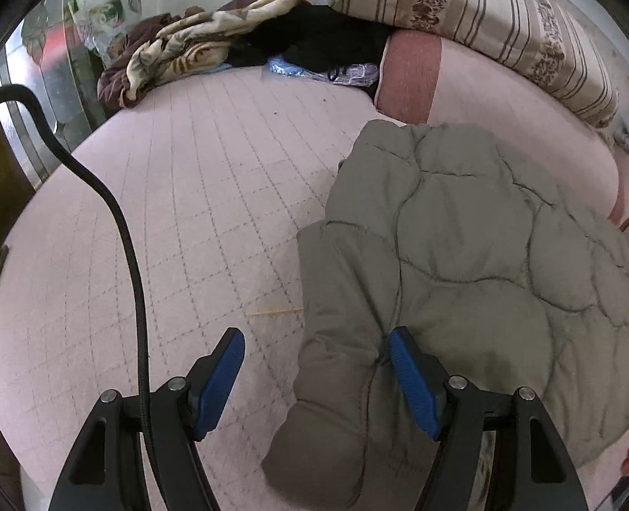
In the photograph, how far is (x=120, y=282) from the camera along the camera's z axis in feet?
0.575

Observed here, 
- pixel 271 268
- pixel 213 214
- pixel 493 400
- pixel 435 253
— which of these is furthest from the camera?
pixel 213 214

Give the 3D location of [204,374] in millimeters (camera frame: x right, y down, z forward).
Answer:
(-38, 41, 75)

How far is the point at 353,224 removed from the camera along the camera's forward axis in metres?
0.156

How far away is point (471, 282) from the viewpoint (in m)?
0.130

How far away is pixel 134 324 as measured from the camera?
0.519 feet

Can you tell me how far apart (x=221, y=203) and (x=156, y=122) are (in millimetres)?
267

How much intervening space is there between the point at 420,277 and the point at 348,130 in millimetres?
290

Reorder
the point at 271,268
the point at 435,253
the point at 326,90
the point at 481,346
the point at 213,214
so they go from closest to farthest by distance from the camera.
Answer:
1. the point at 481,346
2. the point at 435,253
3. the point at 271,268
4. the point at 213,214
5. the point at 326,90

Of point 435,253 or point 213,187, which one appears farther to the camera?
point 213,187

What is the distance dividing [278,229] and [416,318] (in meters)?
0.143

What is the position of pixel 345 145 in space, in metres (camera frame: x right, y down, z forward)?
(0.041, -0.148, 0.321)

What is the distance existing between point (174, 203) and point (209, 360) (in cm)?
20.4

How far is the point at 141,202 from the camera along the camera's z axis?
0.230 meters

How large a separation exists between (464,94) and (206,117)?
46.3cm

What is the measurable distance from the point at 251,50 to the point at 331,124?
1.204 feet

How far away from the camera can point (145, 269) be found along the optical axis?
0.186 meters

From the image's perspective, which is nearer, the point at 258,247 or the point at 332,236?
the point at 332,236

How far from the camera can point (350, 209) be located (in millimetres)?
162

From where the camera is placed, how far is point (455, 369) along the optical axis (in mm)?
104

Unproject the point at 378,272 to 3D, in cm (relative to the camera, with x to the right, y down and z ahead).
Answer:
(3.5, 0.9, 14.0)

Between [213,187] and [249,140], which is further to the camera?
[249,140]

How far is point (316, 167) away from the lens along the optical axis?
28.5 cm
